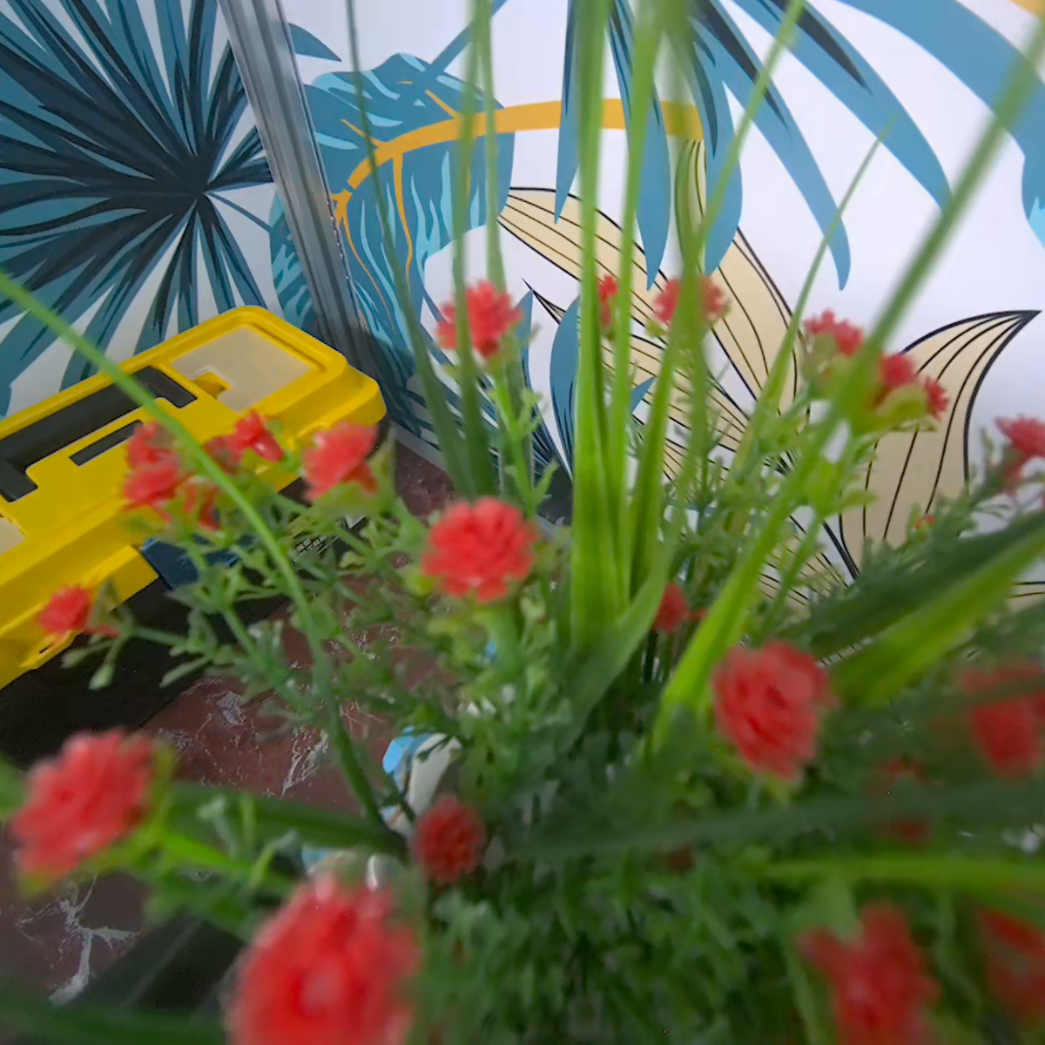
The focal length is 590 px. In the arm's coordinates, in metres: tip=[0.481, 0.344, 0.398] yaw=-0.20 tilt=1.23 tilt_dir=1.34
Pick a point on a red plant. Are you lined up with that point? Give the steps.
Red plant: pixel (326, 970)
Spot straight below the gripper: (556, 1013)
Error right in the image ≈ -0.026 m
Error up in the image ≈ -0.022 m (measured parallel to the ground, though from here the point appears above the landing spot)
Image right, in the arm's axes = (cos(yaw), sin(yaw)) = (cos(-0.20), sin(-0.20)) = (0.980, -0.199)
Image up, in the arm's axes = (-sin(yaw), cos(yaw)) = (0.199, 0.980)
Move = error right × image right + error up × image up = -0.026 × (0.980, -0.199) + (-0.022) × (0.199, 0.980) = (-0.030, -0.016) m
New position = tip + move = (0.481, 0.344) + (-0.030, -0.016) = (0.451, 0.328) m
Length of the move = √((-0.030)² + (-0.016)²) = 0.034 m
Lined up (within 0.02 m)? 0.034 ≥ 0.02, so no
